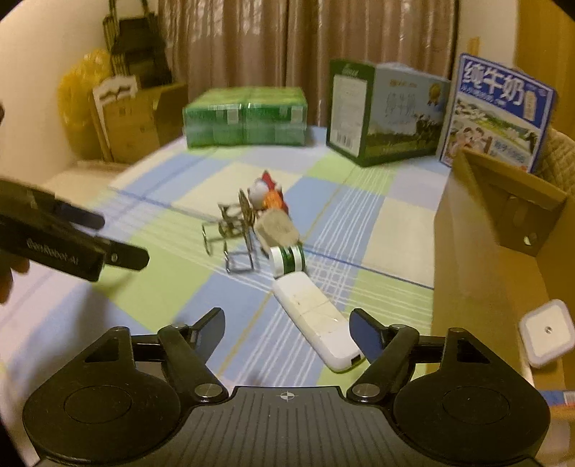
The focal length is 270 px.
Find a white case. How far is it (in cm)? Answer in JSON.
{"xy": [318, 320], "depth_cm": 22.6}
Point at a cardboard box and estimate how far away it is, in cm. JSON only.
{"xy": [386, 109], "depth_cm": 42.3}
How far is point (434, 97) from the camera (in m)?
0.458
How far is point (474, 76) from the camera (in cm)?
36.7
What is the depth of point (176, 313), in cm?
24.3
